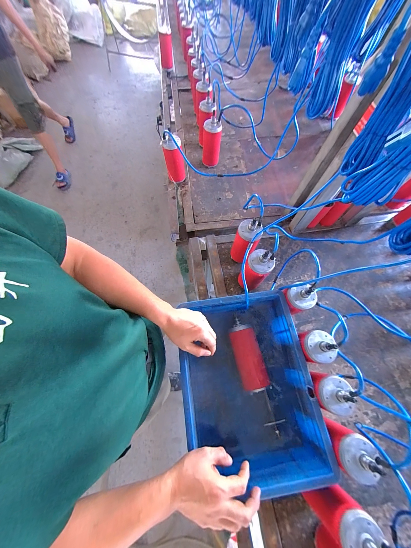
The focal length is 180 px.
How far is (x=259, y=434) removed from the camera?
472 millimetres

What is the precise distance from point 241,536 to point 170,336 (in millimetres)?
497

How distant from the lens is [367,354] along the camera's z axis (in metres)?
0.58

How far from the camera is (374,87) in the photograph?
269mm

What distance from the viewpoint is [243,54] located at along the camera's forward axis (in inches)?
48.52

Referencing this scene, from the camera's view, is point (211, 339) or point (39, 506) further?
point (211, 339)

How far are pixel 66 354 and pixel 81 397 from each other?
56 millimetres

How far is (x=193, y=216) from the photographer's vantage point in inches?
30.88

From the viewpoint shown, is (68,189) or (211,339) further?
(68,189)

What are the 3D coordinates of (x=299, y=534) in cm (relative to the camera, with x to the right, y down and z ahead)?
(22.1, 61.5, 43.5)

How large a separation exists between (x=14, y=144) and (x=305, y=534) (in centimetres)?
313.1

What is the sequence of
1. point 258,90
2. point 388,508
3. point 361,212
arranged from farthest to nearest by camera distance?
point 258,90, point 361,212, point 388,508

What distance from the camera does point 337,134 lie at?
0.46 meters

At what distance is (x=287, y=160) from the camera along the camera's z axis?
887 mm

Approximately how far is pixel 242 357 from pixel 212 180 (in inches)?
29.86

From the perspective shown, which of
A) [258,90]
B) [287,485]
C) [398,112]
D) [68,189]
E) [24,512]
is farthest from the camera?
[68,189]

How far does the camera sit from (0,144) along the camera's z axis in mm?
1709

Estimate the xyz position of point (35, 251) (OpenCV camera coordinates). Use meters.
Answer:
(-0.205, -0.027, 0.223)

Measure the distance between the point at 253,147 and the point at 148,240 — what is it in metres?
1.09

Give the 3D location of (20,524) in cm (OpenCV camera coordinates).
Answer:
(-15.5, 21.0, 15.5)

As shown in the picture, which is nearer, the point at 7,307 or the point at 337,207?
the point at 7,307

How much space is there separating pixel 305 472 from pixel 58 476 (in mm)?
451

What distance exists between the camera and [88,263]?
1.176ft
